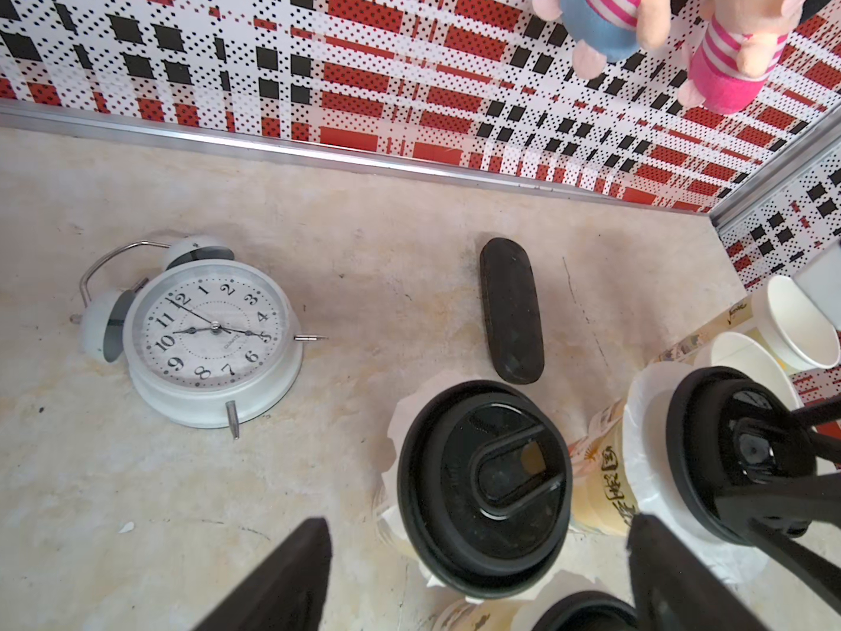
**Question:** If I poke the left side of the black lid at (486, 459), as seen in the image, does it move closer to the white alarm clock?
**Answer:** No

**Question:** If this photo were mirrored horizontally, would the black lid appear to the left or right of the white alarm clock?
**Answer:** Left

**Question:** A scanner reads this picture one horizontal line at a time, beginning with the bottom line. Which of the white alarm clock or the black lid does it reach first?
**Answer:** The black lid

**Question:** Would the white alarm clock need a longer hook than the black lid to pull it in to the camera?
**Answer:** Yes

